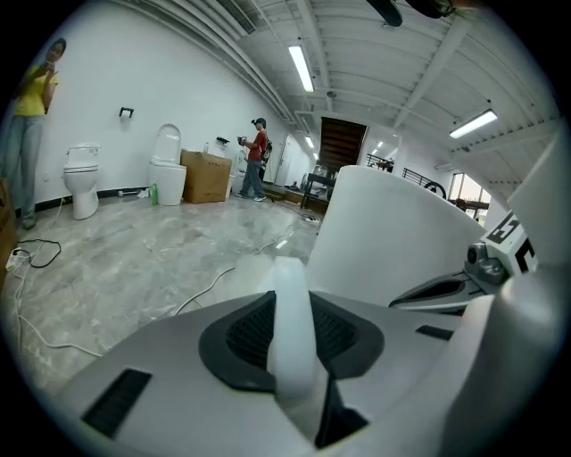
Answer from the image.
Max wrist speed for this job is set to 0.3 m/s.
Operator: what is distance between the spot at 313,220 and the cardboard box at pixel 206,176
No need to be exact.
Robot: 6 ft
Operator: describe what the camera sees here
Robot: A fisheye view of a large white room with two toilets along the wall, a cardboard box, two people standing, and white and grey robot or gripper parts up close.
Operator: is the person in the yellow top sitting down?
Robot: No, they're standing.
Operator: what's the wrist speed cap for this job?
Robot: 0.3 m/s
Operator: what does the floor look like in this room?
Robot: It's a shiny grey floor with a marbled look.
